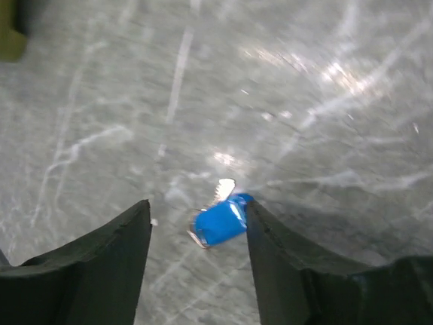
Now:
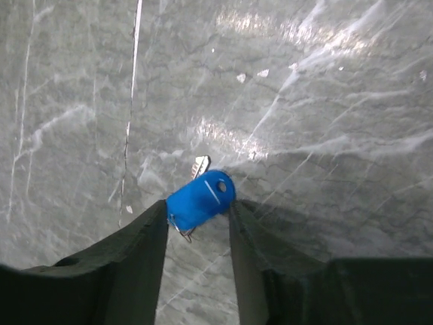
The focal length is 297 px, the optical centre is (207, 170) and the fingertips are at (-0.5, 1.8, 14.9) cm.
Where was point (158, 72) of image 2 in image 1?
[194, 104]
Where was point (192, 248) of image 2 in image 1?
[209, 261]
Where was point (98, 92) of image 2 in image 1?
[137, 116]
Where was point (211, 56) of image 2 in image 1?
[242, 97]
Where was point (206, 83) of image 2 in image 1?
[235, 117]
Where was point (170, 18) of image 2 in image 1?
[209, 62]
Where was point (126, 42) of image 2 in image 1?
[168, 78]
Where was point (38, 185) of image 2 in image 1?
[68, 193]
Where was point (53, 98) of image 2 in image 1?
[95, 118]
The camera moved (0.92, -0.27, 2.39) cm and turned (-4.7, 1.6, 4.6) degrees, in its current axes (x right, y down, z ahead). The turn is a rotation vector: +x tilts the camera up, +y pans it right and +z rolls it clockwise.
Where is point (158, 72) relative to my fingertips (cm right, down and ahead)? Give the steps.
Match in image 1: (194, 104)
Lens distortion: small
With the camera's turn undone = (194, 104) rotated by (4.7, -1.6, -4.6) degrees = (179, 79)
Disparity in x = 179 - 158 = 21 px
Pixels from centre = 179 - 207 = -28 px
Depth = (focal length · move right - pixels from centre · move ahead) / disparity = (297 · 0.92 - (-28) · 2.39) / 21 = (273.24 - (-66.92)) / 21 = 340.16 / 21 = 16.2 cm
Right of the camera = (x - centre x) · depth / focal length = (158 - 207) · 16.2 / 297 = -2.7 cm
Down from the camera = (y - centre y) · depth / focal length = (72 - 170) · 16.2 / 297 = -5.3 cm
From the fingertips = (right, down, depth) - fingertips = (-2.7, -5.3, 16.2) - (-0.5, 1.8, 14.9) = (-2.2, -7.1, 1.3) cm
Between the fingers? no
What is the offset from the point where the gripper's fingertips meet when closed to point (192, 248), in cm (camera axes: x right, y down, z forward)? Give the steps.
Match in image 1: (209, 261)
Lens distortion: small
With the camera's turn undone = (209, 261) rotated by (4.7, -1.6, -4.6) degrees = (207, 235)
Disparity in x = 207 - 192 = 15 px
Pixels from centre = 207 - 207 = 0 px
Depth = (focal length · move right - pixels from centre · move ahead) / disparity = (297 · 0.92 - 0 · 2.39) / 15 = (273.24 - 0) / 15 = 273.24 / 15 = 18.2 cm
Right of the camera = (x - centre x) · depth / focal length = (192 - 207) · 18.2 / 297 = -0.9 cm
Down from the camera = (y - centre y) · depth / focal length = (248 - 170) · 18.2 / 297 = 4.8 cm
From the fingertips = (right, down, depth) - fingertips = (-0.9, 4.8, 18.2) - (-0.5, 1.8, 14.9) = (-0.4, 3.0, 3.3) cm
Between the fingers? no
